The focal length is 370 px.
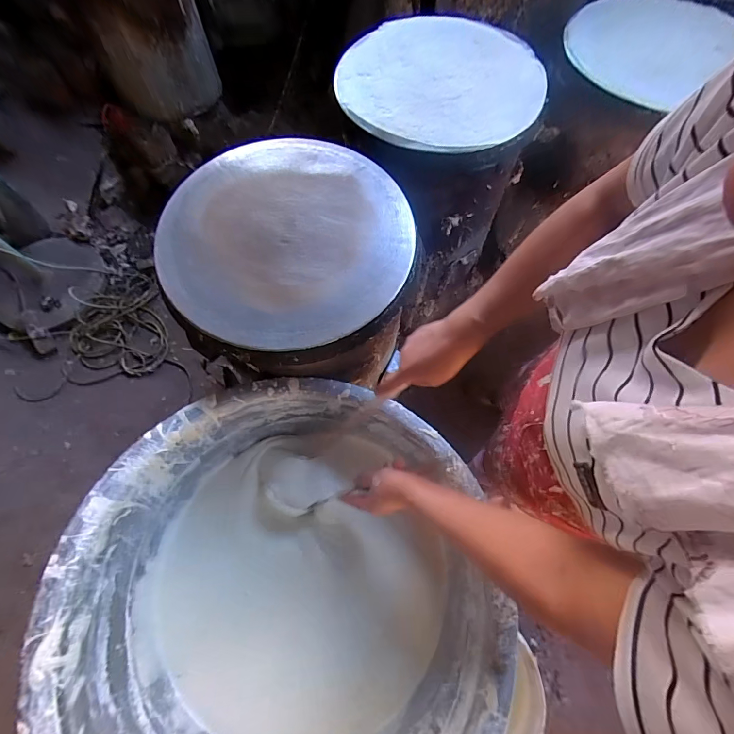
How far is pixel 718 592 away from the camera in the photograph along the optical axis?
5.51 inches

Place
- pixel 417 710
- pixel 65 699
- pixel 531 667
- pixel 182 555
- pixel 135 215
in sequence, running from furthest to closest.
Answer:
pixel 135 215 → pixel 531 667 → pixel 182 555 → pixel 417 710 → pixel 65 699

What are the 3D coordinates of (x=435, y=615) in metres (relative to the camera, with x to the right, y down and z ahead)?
(0.104, 0.379, 0.567)

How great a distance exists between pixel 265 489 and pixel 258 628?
0.211 m

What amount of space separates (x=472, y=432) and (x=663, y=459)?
1.154 m

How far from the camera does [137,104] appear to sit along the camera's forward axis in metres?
1.194

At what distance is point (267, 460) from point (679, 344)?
57.5 centimetres

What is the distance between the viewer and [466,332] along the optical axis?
1.334ft

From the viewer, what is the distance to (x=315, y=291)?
0.506 meters

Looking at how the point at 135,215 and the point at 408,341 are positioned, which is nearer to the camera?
the point at 408,341

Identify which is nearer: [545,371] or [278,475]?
[545,371]

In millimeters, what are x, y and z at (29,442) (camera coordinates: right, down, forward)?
(-1100, 245, 1211)

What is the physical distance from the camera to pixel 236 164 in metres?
0.581

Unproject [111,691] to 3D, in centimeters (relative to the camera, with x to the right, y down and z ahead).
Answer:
(-31.1, 39.6, 45.3)

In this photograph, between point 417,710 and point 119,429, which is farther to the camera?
point 119,429

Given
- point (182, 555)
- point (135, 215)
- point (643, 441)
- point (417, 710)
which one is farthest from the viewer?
point (135, 215)

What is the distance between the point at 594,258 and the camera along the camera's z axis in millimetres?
264

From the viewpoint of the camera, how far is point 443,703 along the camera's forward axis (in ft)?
1.559

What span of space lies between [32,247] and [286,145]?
1243mm

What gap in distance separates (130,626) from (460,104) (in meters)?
0.948

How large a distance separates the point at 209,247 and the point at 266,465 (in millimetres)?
354

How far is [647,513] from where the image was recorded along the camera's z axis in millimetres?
174

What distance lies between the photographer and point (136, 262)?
4.681 feet
